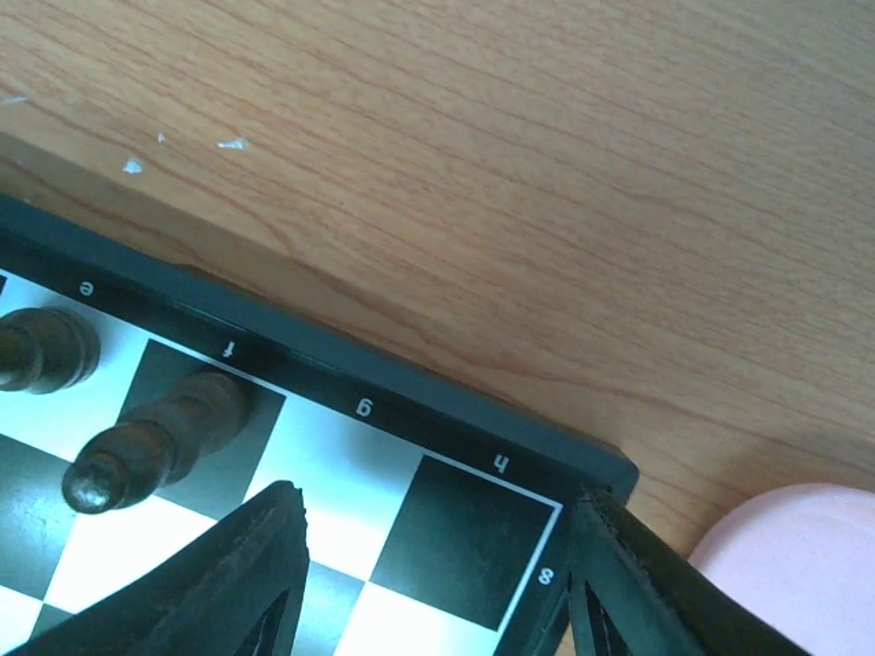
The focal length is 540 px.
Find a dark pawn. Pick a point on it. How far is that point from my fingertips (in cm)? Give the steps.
Where the fingertips would meet: at (444, 516), depth: about 9.5 cm
Dark pawn: at (156, 443), depth: about 8.1 cm
Forward = object depth - fingertip depth = 8.1 - 9.5 = -1.4 cm
Right of the fingertips: about -4.4 cm
Down from the fingertips: about -1.6 cm
Straight-line distance = sqrt(forward^2 + right^2 + down^2) = sqrt((-1.4)^2 + (-4.4)^2 + (-1.6)^2) = 4.9 cm
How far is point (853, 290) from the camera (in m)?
0.13
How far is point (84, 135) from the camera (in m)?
0.12
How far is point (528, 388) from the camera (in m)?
0.13
